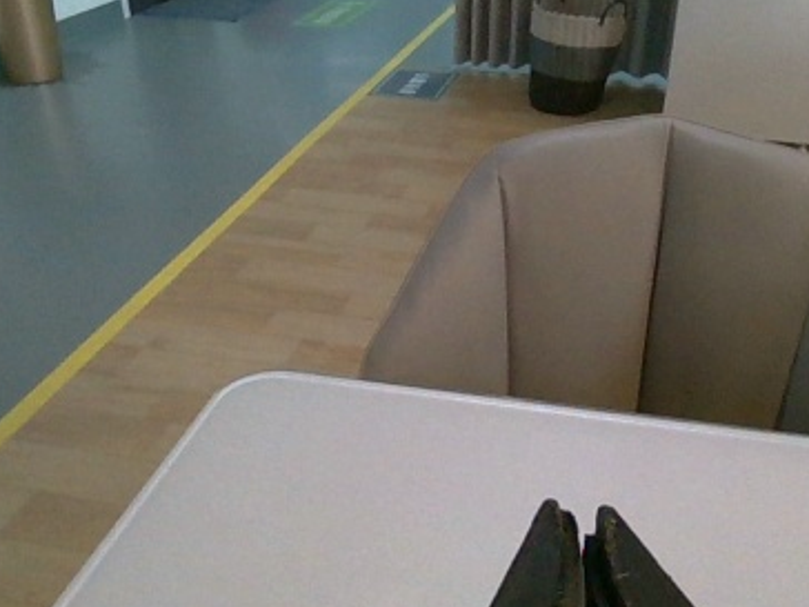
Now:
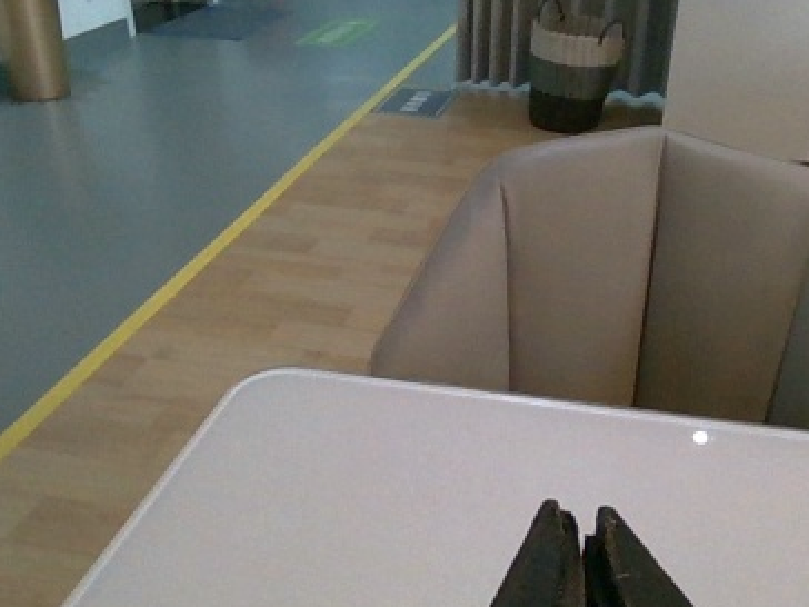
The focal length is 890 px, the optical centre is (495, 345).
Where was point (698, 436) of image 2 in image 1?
[706, 443]
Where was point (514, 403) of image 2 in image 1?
[513, 408]
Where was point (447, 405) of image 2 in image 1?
[444, 410]
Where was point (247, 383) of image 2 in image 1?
[234, 387]
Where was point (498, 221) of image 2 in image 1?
[497, 215]
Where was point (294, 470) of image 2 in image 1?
[282, 481]
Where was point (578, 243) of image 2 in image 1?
[581, 238]
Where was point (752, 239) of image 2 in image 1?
[763, 233]
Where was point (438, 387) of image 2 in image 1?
[434, 390]
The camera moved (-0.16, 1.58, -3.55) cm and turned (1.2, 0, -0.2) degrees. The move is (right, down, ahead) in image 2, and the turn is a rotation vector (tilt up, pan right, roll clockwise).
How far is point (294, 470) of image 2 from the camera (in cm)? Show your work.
Match in image 1: (282, 481)
Lens distortion: small
With the camera's turn undone = (282, 481) rotated by (-1.2, 0, 0.2) degrees = (281, 499)
Parallax in y = 499 - 470 = 29 px
Pixels from centre = 499 - 345 = 154 px
Depth = (focal length * move down - pixels from centre * move ahead) / parallax = (890 * 1.58 - 154 * (-3.55)) / 29 = (1406.2 - (-546.7)) / 29 = 1952.9 / 29 = 67.3 cm
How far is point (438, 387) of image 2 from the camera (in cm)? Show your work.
Match in image 1: (434, 390)
Lens distortion: small
With the camera's turn undone = (434, 390) rotated by (-1.2, 0, 0.2) degrees = (434, 408)
Parallax in y = 408 - 387 = 21 px
Pixels from centre = 408 - 345 = 63 px
Depth = (focal length * move down - pixels from centre * move ahead) / parallax = (890 * 1.58 - 63 * (-3.55)) / 21 = (1406.2 - (-223.65)) / 21 = 1629.85 / 21 = 77.6 cm
